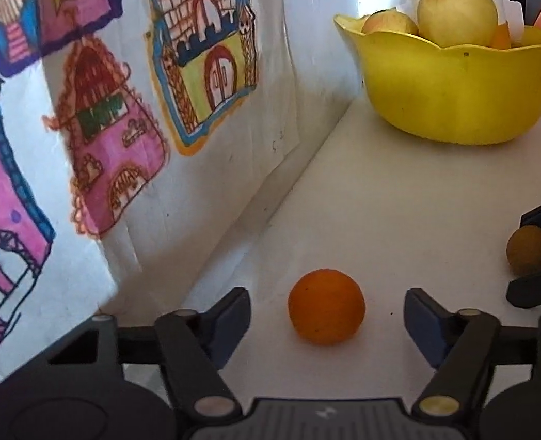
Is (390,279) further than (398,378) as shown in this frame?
Yes

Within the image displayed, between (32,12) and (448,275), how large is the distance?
207mm

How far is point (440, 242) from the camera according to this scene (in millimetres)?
202

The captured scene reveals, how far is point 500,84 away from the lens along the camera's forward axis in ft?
0.71

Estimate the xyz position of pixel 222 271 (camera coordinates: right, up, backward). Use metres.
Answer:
(-0.025, -0.026, -0.194)

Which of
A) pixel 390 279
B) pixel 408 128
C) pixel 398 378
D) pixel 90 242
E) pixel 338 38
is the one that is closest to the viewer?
pixel 90 242

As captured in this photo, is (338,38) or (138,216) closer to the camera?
(138,216)

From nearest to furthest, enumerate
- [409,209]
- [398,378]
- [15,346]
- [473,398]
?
1. [473,398]
2. [15,346]
3. [398,378]
4. [409,209]

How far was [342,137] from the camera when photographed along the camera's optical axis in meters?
0.32

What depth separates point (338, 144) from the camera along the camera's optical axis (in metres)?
0.31

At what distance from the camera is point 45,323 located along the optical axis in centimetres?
9.4

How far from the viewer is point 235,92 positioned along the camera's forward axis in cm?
17.7

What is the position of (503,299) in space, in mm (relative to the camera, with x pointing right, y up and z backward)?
(113, -41, -161)

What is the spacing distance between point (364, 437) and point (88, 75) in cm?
11.4

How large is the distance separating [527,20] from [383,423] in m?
0.69

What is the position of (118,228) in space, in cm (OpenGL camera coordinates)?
(-5.0, -0.3, -11.9)

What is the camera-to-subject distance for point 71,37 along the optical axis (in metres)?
0.09

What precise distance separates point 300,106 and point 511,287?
189 mm

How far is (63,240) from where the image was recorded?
100 millimetres

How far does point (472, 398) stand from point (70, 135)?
11.6 centimetres

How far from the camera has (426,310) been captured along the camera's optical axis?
0.11 m

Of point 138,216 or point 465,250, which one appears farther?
point 465,250

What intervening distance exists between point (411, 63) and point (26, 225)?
0.818ft
